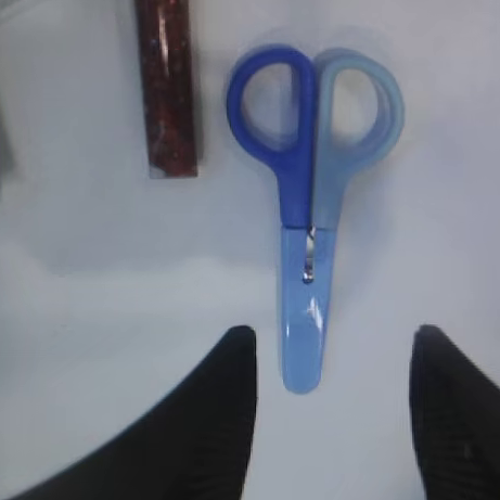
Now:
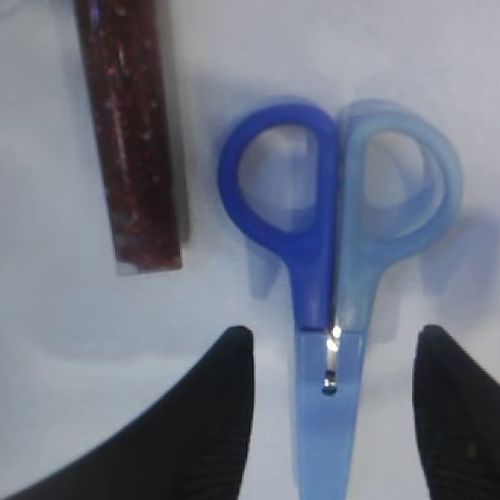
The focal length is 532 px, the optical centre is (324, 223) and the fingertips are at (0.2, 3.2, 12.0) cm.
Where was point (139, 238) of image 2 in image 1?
[168, 147]
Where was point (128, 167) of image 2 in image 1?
[163, 90]
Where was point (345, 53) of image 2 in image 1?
[319, 13]
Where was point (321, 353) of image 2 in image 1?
[301, 246]
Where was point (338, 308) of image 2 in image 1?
[314, 211]
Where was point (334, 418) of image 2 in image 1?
[312, 301]
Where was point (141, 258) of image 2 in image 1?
[168, 165]
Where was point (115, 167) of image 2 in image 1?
[153, 90]
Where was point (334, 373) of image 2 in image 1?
[311, 267]
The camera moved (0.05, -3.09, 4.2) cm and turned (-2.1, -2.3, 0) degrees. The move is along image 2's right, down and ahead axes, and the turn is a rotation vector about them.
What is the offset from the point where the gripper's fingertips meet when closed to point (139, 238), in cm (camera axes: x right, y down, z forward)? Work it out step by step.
In image 1: (168, 147)
Lens distortion: small
Without the rotation = (168, 147) rotated by (2.1, 2.3, 0) degrees = (190, 128)
Disparity in y = 128 - 238 = -110 px
Pixels from centre = 128 - 223 = -95 px
Depth = (focal length * move down - pixels from centre * move ahead) / disparity = (532 * (-3.09) - (-95) * 4.2) / (-110) = (-1643.88 - (-399)) / (-110) = -1244.88 / (-110) = 11.3 cm
Right of the camera = (x - centre x) * depth / focal length = (139 - 324) * 11.3 / 532 = -3.9 cm
Down from the camera = (y - centre y) * depth / focal length = (238 - 223) * 11.3 / 532 = 0.3 cm
From the fingertips = (right, down, depth) - fingertips = (-3.9, 0.3, 11.3) - (0.2, 3.2, 12.0) = (-4.1, -2.9, -0.7) cm
Between the fingers? no
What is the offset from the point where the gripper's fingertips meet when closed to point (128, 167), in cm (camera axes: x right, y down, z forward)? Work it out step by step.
In image 1: (163, 90)
Lens distortion: small
Without the rotation = (163, 90) rotated by (2.1, 2.3, 0) degrees = (185, 71)
Disparity in y = 71 - 167 = -96 px
Pixels from centre = 71 - 223 = -152 px
Depth = (focal length * move down - pixels from centre * move ahead) / disparity = (532 * (-3.09) - (-152) * 4.2) / (-96) = (-1643.88 - (-638.4)) / (-96) = -1005.48 / (-96) = 10.5 cm
Right of the camera = (x - centre x) * depth / focal length = (128 - 324) * 10.5 / 532 = -3.9 cm
Down from the camera = (y - centre y) * depth / focal length = (167 - 223) * 10.5 / 532 = -1.1 cm
From the fingertips = (right, down, depth) - fingertips = (-3.9, -1.1, 10.5) - (0.2, 3.2, 12.0) = (-4.1, -4.3, -1.5) cm
Between the fingers? no
